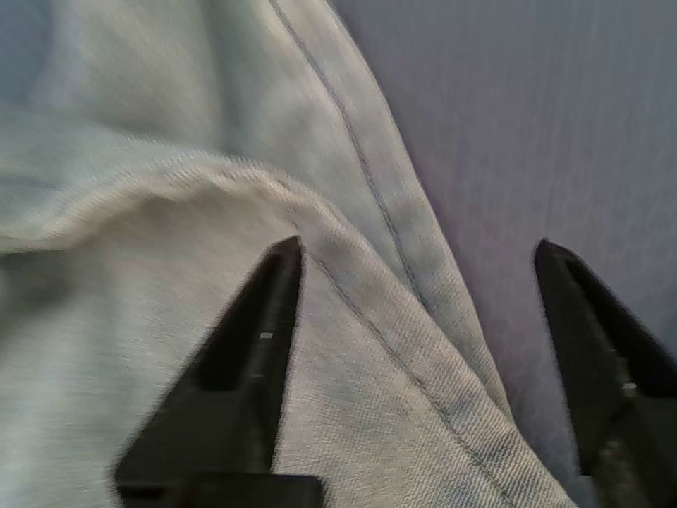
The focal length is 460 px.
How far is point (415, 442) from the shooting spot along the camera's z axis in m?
0.128

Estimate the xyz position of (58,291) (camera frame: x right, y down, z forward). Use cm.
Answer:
(-8.7, 1.2, 15.0)

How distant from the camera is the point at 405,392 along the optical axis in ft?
0.425

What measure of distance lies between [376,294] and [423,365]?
0.024 meters

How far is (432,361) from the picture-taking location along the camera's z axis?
0.421 ft

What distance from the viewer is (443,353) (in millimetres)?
128

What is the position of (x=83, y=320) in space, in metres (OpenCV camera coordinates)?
(-0.078, 0.021, 0.149)

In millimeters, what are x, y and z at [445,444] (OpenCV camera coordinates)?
(31, 55, 130)

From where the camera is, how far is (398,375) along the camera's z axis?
5.15 inches

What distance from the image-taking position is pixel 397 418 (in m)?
0.129

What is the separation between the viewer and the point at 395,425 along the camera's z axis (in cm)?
12.9

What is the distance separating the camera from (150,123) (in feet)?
0.502

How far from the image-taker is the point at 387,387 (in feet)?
0.430
